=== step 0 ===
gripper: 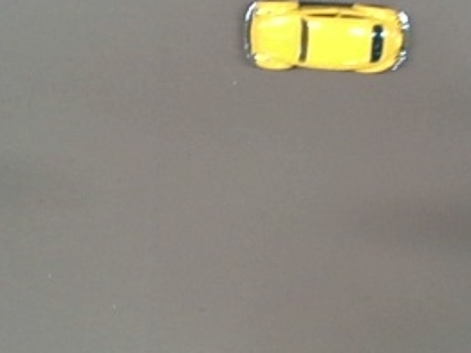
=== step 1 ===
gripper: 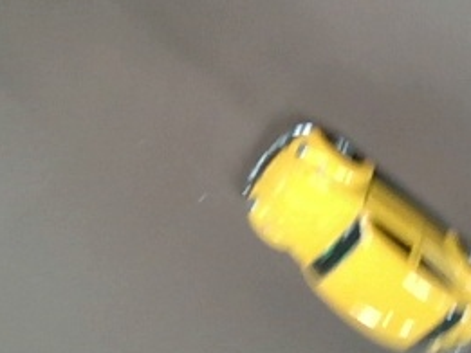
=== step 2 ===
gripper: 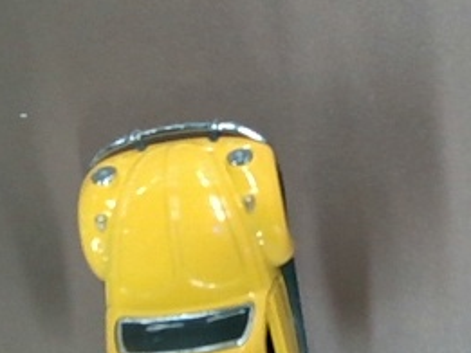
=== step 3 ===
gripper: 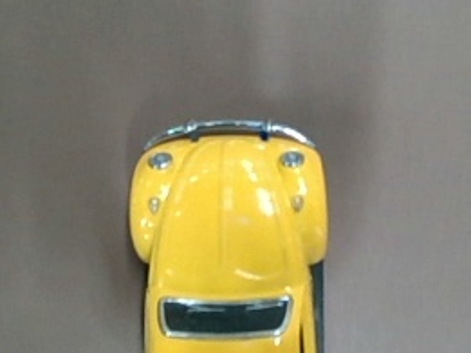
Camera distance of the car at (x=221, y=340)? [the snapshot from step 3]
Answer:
5.9 in
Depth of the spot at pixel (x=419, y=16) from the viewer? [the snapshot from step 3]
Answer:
6.8 in
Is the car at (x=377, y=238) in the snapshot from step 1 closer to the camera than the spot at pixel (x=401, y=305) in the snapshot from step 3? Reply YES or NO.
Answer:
NO
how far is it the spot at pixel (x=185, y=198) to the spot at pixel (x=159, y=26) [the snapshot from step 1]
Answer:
2.9 in
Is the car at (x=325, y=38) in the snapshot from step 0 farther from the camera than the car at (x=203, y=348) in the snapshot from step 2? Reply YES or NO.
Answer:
YES
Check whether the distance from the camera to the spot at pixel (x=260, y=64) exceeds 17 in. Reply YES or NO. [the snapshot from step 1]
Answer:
NO
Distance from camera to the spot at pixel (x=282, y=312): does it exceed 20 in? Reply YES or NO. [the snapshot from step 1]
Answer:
NO
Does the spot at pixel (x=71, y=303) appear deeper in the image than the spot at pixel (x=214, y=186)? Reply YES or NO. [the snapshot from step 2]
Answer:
YES
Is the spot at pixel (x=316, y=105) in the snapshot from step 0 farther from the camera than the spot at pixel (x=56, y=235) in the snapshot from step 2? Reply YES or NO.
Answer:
YES
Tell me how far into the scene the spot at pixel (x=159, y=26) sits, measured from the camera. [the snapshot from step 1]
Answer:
10.6 in
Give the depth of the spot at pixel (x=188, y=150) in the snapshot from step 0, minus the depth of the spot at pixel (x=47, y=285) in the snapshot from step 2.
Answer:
13.9 in
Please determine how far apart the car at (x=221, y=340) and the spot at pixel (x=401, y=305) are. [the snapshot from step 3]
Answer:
2.3 in
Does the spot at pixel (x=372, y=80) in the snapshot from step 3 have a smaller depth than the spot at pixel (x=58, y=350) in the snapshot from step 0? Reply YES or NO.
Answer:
YES
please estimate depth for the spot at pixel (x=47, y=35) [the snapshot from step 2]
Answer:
6.6 in
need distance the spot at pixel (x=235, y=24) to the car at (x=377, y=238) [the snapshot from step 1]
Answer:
3.8 in
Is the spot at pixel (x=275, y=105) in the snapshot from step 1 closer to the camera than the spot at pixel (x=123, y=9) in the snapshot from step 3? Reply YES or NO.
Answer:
NO
